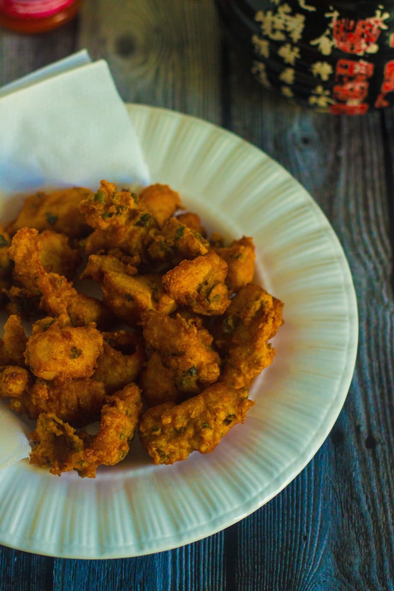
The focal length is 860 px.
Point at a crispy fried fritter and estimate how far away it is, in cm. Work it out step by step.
Pixel: (192, 422)
Endpoints: (143, 446), (247, 398)
Size in the image = √((247 − 143)² + (446 − 398)²) = 115 px
Real size ≈ 6.5 cm
Distance = focal length × real size / size in the image = 860 × 6.5 / 115 = 48.6 cm
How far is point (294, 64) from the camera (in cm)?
61.0
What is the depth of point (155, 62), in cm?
69.6
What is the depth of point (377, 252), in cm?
62.5
